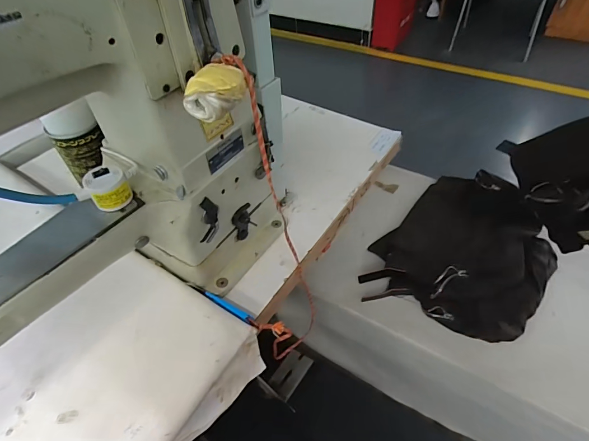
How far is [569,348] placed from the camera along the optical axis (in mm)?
851

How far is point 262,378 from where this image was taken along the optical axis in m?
1.02

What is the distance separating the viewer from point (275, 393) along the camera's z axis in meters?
1.01

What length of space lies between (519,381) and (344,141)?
31.30 inches

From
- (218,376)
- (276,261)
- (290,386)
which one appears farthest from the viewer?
(290,386)

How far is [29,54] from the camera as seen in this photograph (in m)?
0.22

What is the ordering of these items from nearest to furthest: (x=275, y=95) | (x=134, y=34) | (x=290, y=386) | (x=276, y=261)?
(x=134, y=34)
(x=275, y=95)
(x=276, y=261)
(x=290, y=386)

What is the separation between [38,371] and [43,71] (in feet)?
1.07

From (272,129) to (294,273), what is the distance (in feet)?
0.64

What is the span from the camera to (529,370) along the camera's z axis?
91.0cm

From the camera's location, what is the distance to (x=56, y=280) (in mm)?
309

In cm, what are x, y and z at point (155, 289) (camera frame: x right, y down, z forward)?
(-17.6, 8.7, 44.5)

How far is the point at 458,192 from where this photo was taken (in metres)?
0.77

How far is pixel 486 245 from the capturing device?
634 millimetres

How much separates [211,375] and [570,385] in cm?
91.9

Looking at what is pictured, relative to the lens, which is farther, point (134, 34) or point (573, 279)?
point (573, 279)

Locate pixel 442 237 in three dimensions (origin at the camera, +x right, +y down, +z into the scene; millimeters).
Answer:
(282, 31, 667)

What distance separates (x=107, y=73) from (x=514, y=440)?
0.86m

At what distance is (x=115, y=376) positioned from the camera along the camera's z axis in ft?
1.25

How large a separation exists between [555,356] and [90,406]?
101.2cm

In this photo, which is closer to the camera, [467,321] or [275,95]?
[275,95]

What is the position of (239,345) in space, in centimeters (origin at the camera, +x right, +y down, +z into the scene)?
(-6.1, 13.9, 39.2)

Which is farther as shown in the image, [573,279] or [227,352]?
[573,279]
